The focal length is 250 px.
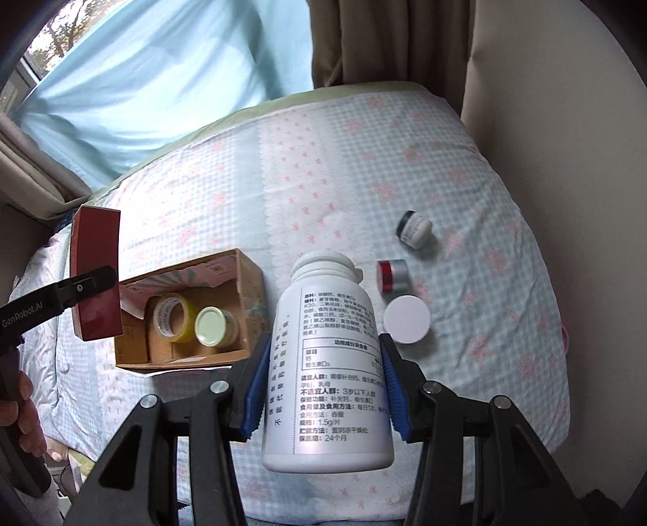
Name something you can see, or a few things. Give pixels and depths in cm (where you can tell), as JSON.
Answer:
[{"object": "black-capped small jar", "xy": [414, 228], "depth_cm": 37.2}, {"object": "white-lidded green jar", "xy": [406, 319], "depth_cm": 33.5}, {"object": "pale-lidded jar", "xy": [212, 325], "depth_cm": 38.9}, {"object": "white pill bottle", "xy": [327, 364], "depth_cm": 7.9}, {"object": "wall", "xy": [566, 121]}, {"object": "box", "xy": [251, 291], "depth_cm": 37.2}]

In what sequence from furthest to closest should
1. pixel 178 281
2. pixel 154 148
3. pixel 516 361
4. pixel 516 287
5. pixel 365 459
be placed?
pixel 154 148
pixel 178 281
pixel 516 287
pixel 516 361
pixel 365 459

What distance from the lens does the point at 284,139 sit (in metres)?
0.536

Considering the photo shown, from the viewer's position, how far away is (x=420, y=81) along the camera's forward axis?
0.592 m

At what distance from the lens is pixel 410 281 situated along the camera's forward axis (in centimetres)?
39.7

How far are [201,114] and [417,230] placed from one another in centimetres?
97.2

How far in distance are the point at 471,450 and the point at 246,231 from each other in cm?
58.4

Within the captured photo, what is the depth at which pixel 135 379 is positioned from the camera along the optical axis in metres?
0.420

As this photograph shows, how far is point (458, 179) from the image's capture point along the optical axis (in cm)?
43.5

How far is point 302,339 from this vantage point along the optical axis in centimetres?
8.7

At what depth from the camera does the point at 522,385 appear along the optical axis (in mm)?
297

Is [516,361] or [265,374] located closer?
[265,374]

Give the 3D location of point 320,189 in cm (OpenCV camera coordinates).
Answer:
(-0.8, -17.3, 47.4)

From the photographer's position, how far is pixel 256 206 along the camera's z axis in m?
0.488

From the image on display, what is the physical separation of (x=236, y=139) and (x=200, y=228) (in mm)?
275

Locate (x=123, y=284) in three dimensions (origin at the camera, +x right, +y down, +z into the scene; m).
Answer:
(-0.415, 0.016, 0.388)

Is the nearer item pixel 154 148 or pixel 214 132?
pixel 214 132

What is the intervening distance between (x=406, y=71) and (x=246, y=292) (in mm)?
821
